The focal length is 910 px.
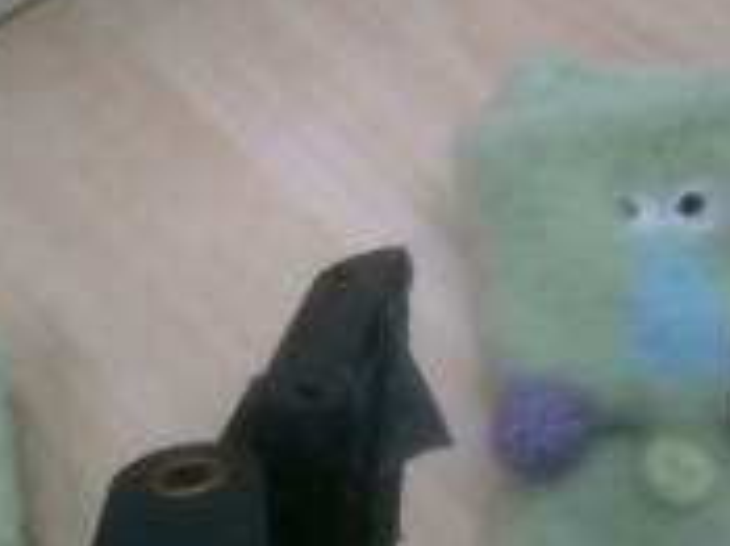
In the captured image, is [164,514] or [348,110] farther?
[348,110]

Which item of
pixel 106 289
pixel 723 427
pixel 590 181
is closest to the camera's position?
pixel 723 427

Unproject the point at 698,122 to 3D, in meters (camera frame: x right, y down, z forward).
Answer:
(0.060, -0.027, 0.156)

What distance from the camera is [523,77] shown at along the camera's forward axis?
0.18m

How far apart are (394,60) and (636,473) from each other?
0.11 m

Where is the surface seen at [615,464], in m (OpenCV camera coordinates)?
(0.039, 0.030, 0.136)

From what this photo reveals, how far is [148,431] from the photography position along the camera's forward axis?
170 mm

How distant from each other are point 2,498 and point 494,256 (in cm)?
9.2

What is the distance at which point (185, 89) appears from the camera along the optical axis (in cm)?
20.8

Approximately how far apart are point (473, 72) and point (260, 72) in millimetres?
48

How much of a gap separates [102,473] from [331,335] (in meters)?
0.10

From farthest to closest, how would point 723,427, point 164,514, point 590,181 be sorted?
point 590,181, point 723,427, point 164,514

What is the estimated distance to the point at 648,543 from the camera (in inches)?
5.03

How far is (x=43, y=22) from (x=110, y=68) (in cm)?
2.4

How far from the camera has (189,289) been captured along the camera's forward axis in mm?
183

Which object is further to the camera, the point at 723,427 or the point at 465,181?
the point at 465,181

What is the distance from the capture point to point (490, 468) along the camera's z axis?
15.6cm

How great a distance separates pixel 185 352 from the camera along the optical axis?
17.7cm

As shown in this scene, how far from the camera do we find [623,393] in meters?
0.14

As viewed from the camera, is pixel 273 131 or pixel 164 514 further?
pixel 273 131

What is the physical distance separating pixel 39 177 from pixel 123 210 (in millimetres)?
22

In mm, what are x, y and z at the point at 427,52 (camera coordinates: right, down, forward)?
(15, -50, 203)

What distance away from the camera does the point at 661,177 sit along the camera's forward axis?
0.507 ft
